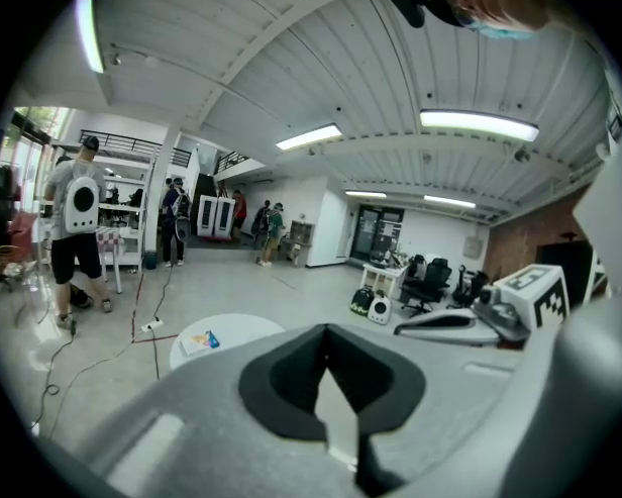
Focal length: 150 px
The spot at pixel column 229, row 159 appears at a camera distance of 218.0 inches.
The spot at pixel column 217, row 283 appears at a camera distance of 87.3 inches.
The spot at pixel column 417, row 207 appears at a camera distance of 165.0 inches.
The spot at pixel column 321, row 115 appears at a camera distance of 70.1 inches.
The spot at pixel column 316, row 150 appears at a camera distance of 104.2 inches.
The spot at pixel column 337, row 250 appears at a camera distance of 207.0 inches.
